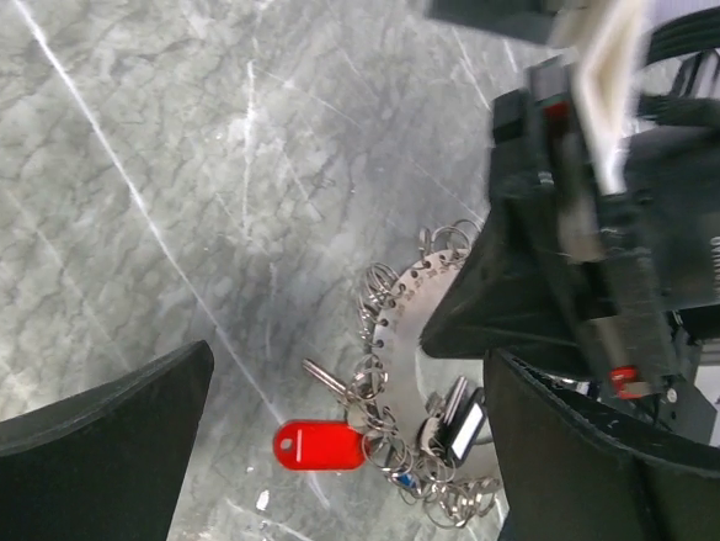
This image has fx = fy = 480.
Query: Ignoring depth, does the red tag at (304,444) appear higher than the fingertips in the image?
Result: no
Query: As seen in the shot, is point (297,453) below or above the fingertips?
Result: below
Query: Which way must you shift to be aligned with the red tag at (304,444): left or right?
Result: left
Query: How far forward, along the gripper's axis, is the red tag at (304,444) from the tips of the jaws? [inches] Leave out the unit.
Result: 0.4
